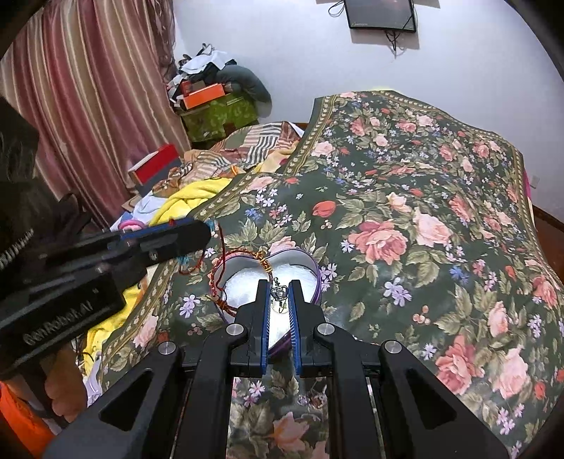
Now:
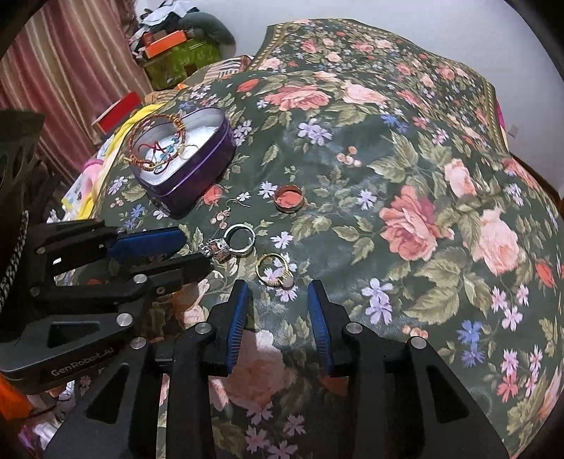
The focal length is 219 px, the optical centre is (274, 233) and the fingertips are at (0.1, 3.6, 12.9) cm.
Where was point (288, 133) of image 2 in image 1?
[375, 290]
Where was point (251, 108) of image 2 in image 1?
[334, 247]
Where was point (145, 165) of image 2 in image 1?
[231, 311]
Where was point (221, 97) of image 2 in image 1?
[294, 214]
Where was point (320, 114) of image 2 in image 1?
[403, 272]
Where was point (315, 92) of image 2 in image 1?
[393, 232]
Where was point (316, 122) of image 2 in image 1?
[400, 282]
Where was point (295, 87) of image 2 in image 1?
[374, 222]
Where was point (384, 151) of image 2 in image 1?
[448, 306]
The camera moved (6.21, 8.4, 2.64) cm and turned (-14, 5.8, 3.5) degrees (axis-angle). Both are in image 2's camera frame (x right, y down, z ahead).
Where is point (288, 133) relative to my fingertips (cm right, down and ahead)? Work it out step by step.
Same point in image 1: (375, 290)
Lens distortion: too large to triangulate
Depth by eye ≈ 16.6 cm
Right of the camera ≈ 1.1 cm
Down from the camera ≈ -8.2 cm
Offset = (right, down, depth) − fingertips = (1.1, -8.2, 16.6) − (0.1, 3.6, 12.9) = (1.0, -11.8, 3.7) cm
Between the fingers? no
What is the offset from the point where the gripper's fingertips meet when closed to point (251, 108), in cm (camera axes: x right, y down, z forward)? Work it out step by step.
Same point in image 1: (334, 247)
Lens distortion: too large to triangulate
Depth by eye ≈ 19.3 cm
Right of the camera ≈ -2.4 cm
Down from the camera ≈ -12.6 cm
Offset = (right, down, depth) − fingertips = (-2.4, -12.6, 19.3) − (0.1, 3.6, 12.9) = (-2.5, -16.2, 6.4) cm
Between the fingers? no
